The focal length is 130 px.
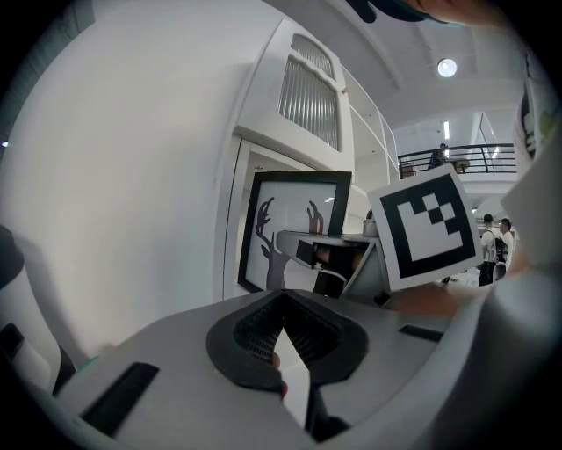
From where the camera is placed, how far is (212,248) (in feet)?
0.53

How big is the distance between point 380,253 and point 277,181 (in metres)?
0.17

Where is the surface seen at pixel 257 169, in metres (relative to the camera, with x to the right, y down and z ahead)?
(-0.048, -0.111, 0.251)

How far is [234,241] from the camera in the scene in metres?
0.18

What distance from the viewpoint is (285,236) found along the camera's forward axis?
15.3 cm

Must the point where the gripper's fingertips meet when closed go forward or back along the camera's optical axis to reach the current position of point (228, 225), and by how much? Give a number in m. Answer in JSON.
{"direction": "forward", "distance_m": 0.062}

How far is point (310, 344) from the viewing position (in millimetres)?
70

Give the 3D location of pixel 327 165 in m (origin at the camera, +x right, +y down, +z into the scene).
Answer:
(0.093, -0.121, 0.252)

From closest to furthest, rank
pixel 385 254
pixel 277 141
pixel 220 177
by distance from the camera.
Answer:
pixel 385 254 → pixel 220 177 → pixel 277 141

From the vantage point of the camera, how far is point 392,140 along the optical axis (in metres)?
0.70

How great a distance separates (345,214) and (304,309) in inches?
4.25

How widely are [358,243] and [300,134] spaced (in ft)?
0.72

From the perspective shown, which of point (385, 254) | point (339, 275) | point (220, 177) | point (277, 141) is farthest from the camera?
point (277, 141)

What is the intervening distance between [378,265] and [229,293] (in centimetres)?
18.5

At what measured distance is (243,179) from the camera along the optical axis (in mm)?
181

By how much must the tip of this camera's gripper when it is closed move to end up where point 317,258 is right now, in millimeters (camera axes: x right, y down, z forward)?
(25, -21, 10)

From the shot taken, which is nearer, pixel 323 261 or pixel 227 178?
pixel 323 261

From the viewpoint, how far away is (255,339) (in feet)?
0.23

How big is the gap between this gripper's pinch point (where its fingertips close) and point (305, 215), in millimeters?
89

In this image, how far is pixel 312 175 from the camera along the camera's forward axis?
0.541ft

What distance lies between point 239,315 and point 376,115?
1038 mm

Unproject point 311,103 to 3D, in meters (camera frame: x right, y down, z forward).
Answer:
(0.066, -0.273, 0.232)

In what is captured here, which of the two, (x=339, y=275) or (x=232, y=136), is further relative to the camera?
(x=232, y=136)

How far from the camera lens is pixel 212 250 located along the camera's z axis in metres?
0.16

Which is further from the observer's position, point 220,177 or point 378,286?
point 220,177

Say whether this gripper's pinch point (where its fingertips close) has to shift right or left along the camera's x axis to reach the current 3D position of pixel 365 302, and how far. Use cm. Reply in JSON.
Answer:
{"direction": "right", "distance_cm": 4.7}
